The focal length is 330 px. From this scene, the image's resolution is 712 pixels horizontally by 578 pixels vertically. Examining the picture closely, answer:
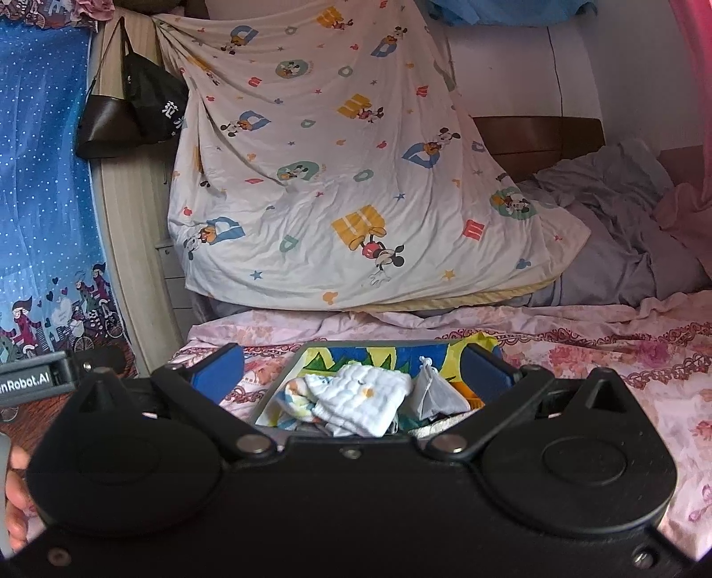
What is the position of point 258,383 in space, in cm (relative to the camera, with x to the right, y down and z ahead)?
(-22.3, 23.8, 70.1)

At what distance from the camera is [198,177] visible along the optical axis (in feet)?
3.34

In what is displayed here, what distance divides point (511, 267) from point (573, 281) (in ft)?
0.49

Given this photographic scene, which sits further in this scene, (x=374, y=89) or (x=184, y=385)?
(x=374, y=89)

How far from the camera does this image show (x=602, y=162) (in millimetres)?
920

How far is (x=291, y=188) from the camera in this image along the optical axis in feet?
3.38

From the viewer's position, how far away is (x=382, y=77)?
1.04 meters

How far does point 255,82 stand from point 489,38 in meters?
1.04

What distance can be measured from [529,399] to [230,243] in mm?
918

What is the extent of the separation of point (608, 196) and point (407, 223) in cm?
72.4

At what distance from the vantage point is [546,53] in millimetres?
1050

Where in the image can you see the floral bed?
(623, 356)

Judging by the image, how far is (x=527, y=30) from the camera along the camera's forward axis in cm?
103.4

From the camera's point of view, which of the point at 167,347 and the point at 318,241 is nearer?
the point at 318,241

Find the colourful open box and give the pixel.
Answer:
(378, 354)

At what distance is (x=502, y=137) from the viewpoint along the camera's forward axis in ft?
3.93

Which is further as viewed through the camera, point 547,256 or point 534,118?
point 534,118

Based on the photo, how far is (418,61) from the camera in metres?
1.07

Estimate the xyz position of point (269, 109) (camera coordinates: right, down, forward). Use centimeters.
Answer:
(-34.4, -66.5, 114.6)
